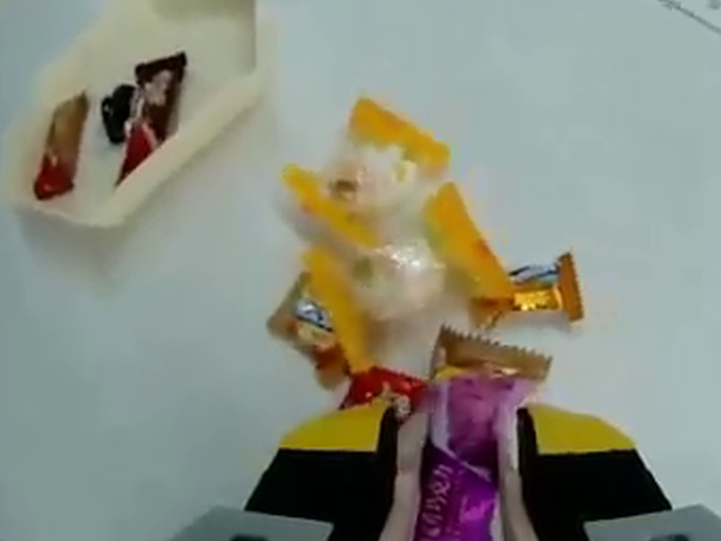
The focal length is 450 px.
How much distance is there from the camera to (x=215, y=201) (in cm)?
21.8

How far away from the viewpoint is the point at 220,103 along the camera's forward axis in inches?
7.86

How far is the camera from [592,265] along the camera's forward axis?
0.17 meters

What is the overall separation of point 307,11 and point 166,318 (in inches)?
8.45

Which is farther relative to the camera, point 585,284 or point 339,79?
point 339,79

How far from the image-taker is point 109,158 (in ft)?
0.79

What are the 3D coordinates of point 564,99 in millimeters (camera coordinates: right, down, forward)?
(104, -89, 204)

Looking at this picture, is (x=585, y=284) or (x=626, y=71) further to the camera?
(x=626, y=71)

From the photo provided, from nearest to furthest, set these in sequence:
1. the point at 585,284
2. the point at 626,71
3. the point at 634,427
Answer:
the point at 634,427 → the point at 585,284 → the point at 626,71

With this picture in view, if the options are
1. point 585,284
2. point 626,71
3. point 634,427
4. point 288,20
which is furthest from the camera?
point 288,20

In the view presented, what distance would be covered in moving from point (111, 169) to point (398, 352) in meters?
0.20

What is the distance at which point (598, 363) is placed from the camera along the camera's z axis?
153 mm

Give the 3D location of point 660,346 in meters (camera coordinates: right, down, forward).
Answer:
(0.116, 0.034, 0.149)

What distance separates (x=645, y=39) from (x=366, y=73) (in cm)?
17.7

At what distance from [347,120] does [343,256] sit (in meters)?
0.08

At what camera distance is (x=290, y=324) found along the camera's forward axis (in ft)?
0.60

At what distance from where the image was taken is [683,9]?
219 millimetres

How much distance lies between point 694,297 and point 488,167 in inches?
4.37

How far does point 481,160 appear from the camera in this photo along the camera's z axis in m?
0.20

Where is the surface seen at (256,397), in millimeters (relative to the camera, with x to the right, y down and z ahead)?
(-44, 52, 177)

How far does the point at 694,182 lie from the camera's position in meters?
0.17

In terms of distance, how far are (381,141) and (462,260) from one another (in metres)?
0.07
